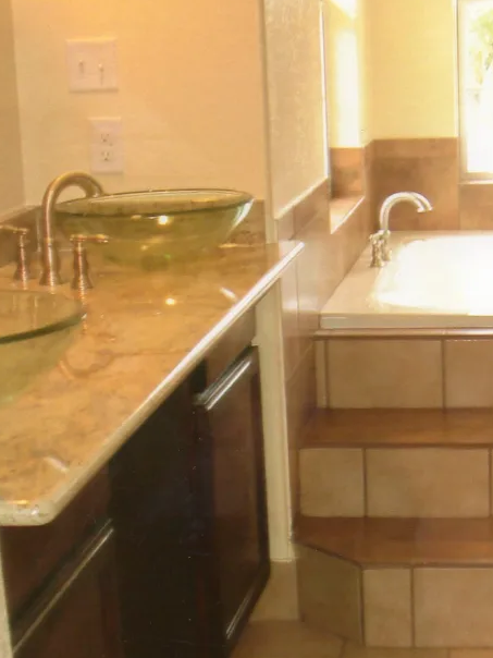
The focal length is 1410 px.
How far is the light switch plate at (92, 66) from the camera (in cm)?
286.1
